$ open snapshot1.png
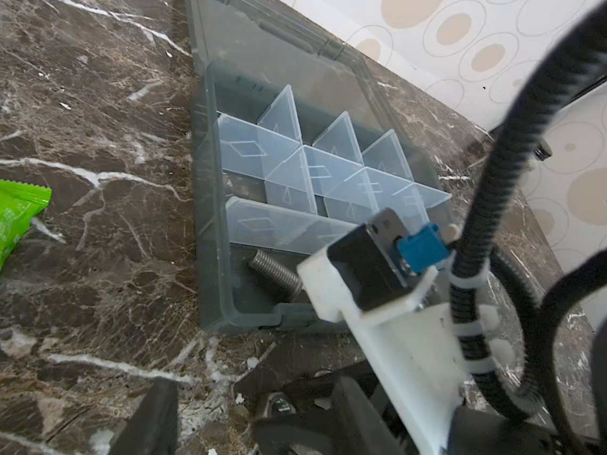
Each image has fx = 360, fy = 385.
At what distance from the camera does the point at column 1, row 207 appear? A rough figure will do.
Around 16 cm.

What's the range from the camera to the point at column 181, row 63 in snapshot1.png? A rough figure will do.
Around 32 cm.

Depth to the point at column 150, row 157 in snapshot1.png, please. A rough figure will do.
Around 26 cm.

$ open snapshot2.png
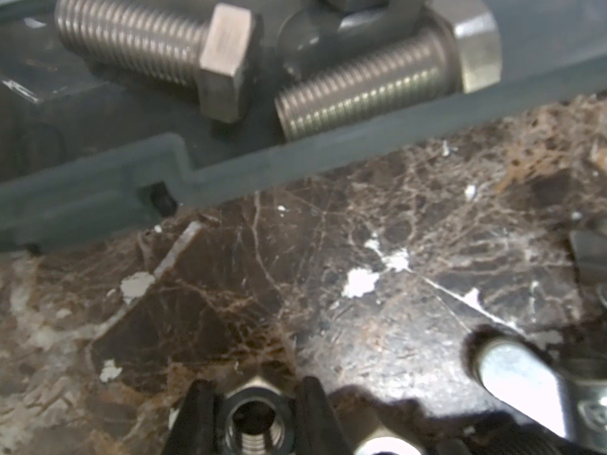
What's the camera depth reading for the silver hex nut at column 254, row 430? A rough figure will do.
Around 10 cm.

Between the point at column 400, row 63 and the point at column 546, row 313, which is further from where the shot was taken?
The point at column 546, row 313.

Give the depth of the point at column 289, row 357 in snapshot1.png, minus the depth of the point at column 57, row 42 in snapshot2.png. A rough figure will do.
18 cm.

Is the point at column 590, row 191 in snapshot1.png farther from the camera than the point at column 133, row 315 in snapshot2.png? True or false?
True.

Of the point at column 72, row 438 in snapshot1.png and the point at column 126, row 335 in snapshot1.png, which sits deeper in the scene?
The point at column 126, row 335 in snapshot1.png.

